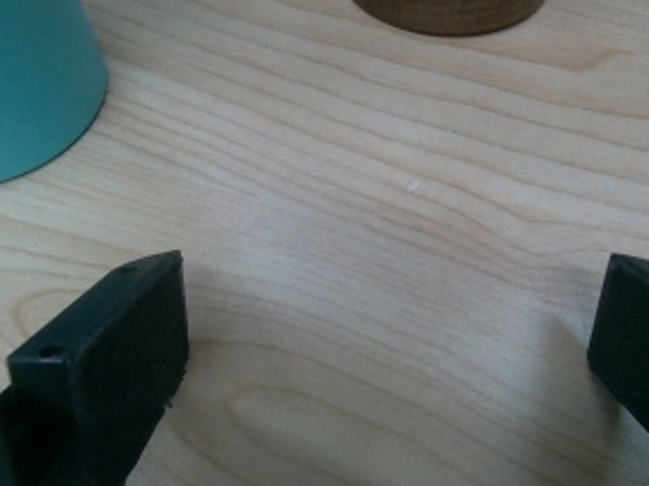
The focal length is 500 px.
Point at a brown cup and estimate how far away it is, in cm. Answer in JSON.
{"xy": [439, 10], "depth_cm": 13.6}
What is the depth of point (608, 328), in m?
0.084
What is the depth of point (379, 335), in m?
0.102
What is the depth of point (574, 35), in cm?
14.2
